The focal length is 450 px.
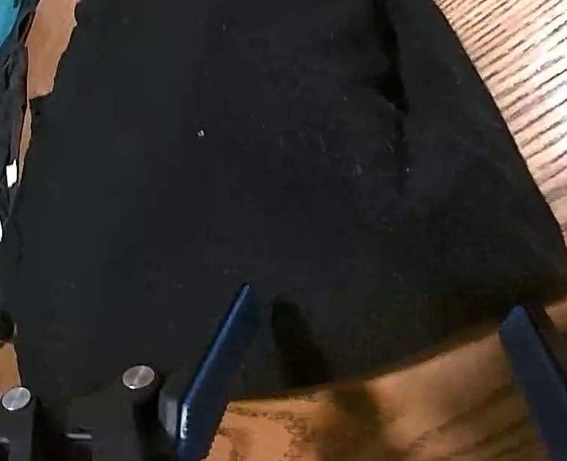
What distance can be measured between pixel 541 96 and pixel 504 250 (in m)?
0.051

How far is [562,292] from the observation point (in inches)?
4.61

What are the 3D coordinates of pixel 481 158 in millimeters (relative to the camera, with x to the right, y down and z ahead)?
(63, -22, 132)

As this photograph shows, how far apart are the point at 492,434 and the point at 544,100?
0.112 m

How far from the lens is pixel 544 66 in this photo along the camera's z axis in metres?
0.117

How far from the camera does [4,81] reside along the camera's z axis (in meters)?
0.535

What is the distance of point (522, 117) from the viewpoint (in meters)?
0.123

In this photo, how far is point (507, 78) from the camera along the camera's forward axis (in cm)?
12.6

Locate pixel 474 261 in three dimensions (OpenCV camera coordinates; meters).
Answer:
(0.060, 0.011, 0.134)

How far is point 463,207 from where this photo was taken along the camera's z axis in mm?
135

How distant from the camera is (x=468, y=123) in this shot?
135 millimetres

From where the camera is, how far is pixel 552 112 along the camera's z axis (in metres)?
0.117

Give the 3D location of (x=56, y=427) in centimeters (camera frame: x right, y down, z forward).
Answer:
(-4.5, 3.9, 7.3)

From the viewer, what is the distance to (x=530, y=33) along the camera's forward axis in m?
0.120
